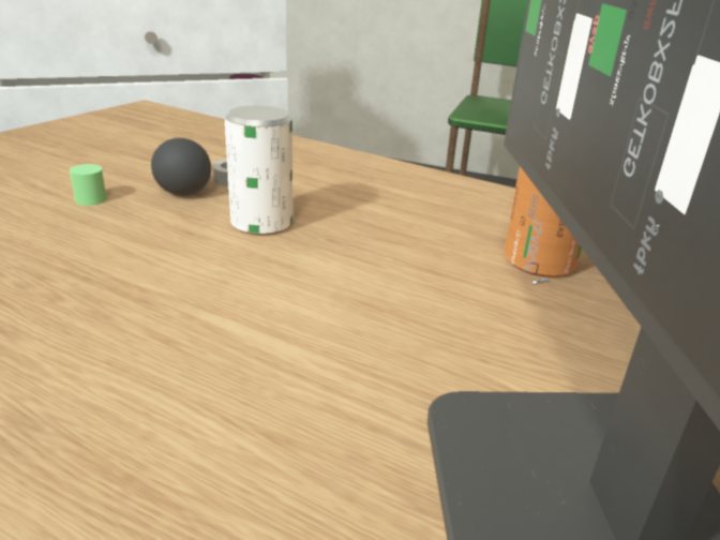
Report the depth value at the ball at (181, 166). Round it.

68 centimeters

Report the depth value at the cylinder at (88, 184). Round it.

67 centimeters

Report the depth value at the can at (259, 168). Round it.

60 centimeters

Report the depth value at the surface at (641, 353). Round it.

30 centimeters

